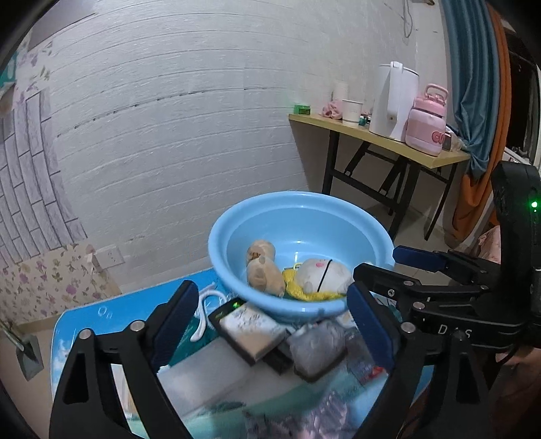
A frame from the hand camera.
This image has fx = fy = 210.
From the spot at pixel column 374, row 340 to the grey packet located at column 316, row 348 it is 12 centimetres.
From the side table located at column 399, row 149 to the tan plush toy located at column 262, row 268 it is 43 centimetres.
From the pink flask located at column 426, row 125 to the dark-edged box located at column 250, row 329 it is 52 centimetres.
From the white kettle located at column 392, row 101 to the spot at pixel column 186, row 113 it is 59 centimetres.
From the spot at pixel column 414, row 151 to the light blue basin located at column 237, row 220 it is 42 centimetres.
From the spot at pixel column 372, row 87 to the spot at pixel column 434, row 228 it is 117 centimetres.
